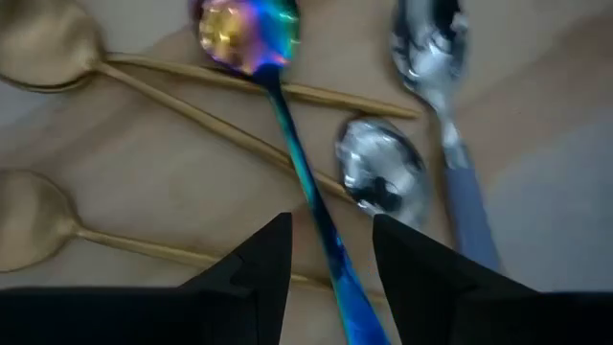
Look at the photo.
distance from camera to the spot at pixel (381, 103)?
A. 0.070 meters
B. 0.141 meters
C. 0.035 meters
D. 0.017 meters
B
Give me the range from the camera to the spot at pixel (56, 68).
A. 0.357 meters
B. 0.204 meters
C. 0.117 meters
C
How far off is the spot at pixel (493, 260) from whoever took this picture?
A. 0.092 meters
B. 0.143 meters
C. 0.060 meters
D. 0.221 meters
B
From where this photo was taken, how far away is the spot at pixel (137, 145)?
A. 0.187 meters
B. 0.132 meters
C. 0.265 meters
B
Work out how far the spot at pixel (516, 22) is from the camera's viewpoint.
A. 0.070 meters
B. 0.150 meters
B
